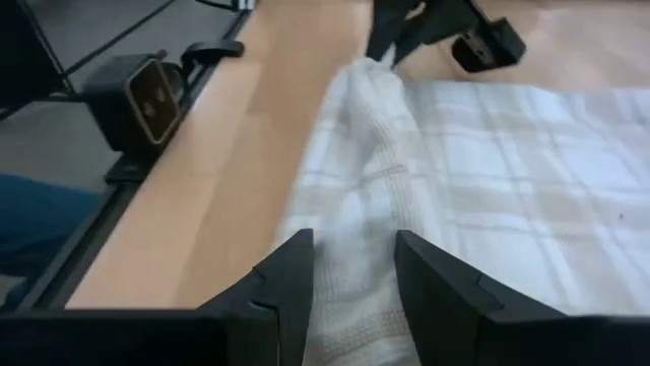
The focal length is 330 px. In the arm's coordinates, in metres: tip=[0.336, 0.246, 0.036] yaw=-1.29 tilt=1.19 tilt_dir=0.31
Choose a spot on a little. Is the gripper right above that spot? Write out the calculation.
Little: pixel (362, 75)
Going straight down, the gripper lands at: (358, 275)
Error right in the image ~ 0.012 m
Error up in the image ~ 0.152 m
Image right, in the arm's axes = (cos(yaw), sin(yaw)) = (cos(-1.29), sin(-1.29)) = (0.277, -0.961)
Image up, in the arm's axes = (-sin(yaw), cos(yaw)) = (0.961, 0.277)
Move = error right * image right + error up * image up = 0.012 * (0.277, -0.961) + 0.152 * (0.961, 0.277) = (0.149, 0.031) m
New position = tip + move = (0.336, 0.246) + (0.149, 0.031) = (0.485, 0.277) m
Length of the move = sqrt(0.149**2 + 0.031**2) = 0.152 m
Lined up (within 0.02 m)? 0.152 >= 0.02, so no
